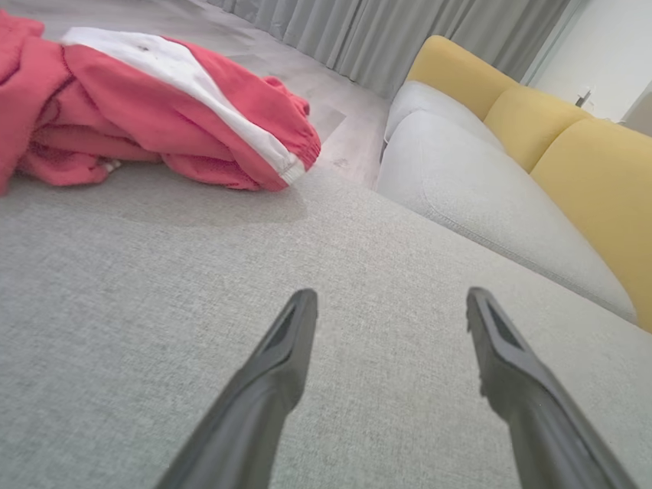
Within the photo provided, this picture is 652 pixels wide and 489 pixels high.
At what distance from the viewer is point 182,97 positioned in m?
0.26

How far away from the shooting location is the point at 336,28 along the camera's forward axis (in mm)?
3483

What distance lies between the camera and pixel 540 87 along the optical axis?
273.5 centimetres

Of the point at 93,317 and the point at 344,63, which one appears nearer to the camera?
the point at 93,317

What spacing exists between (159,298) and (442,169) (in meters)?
0.73

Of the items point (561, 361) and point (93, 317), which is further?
point (561, 361)

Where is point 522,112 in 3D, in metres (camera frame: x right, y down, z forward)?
(1.091, -0.747, 1.977)

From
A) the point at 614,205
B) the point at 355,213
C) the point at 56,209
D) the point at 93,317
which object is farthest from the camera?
the point at 614,205

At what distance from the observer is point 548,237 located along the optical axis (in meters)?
0.71

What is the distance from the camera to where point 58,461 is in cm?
14.7

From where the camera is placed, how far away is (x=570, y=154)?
132.5cm

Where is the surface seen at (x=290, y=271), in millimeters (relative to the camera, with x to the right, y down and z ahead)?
(-23, 19, 265)

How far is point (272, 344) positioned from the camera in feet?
0.28

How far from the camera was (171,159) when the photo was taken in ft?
0.95

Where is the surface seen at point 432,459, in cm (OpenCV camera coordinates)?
(5.7, 11.6, 18.7)

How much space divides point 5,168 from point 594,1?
11.702 feet

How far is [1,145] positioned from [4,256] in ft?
0.20

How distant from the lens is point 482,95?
258.2 cm

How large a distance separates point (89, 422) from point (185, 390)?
1.45 inches

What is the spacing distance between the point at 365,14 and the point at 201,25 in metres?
1.49

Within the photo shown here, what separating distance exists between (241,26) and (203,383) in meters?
3.68

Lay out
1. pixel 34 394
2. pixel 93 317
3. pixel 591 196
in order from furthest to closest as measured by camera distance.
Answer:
pixel 591 196 → pixel 93 317 → pixel 34 394

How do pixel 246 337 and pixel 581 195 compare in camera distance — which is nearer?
pixel 246 337
